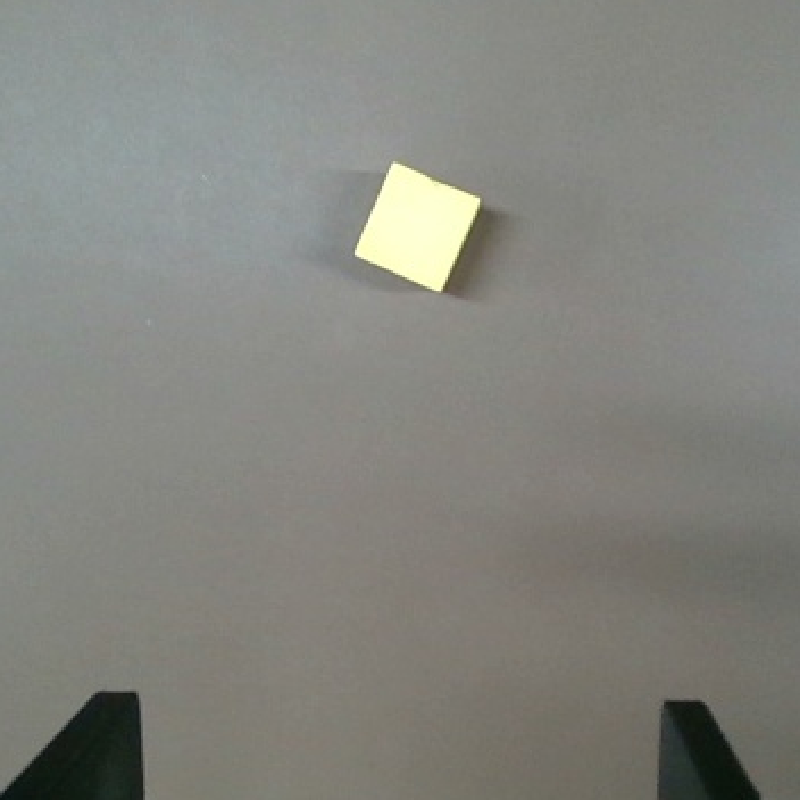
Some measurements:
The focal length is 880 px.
**Question:** The gripper tips — how far from the yellow block? [centimeters] Roughly is fine. Answer in a sentence.
**Answer:** It's 42 cm.

